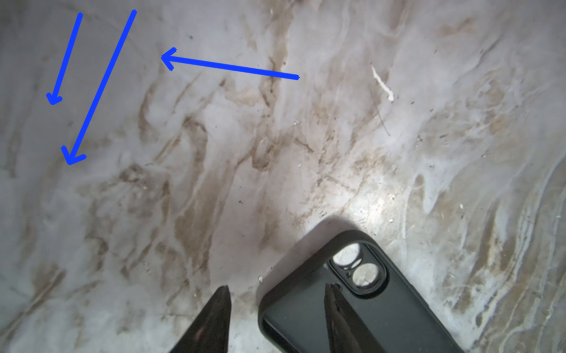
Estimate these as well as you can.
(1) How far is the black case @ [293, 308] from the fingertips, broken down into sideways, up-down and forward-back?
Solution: 0.9 centimetres right / 2.1 centimetres down / 1.0 centimetres forward
